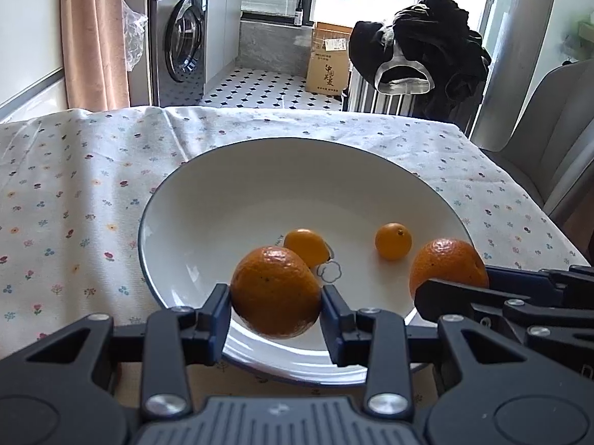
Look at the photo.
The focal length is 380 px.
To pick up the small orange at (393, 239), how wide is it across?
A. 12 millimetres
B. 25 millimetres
B

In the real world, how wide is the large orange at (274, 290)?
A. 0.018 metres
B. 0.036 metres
B

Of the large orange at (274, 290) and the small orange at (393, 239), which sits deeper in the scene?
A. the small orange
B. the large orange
A

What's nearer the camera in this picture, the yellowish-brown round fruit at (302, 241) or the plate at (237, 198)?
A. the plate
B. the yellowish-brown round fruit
B

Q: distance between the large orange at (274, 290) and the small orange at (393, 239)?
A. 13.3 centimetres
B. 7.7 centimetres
A

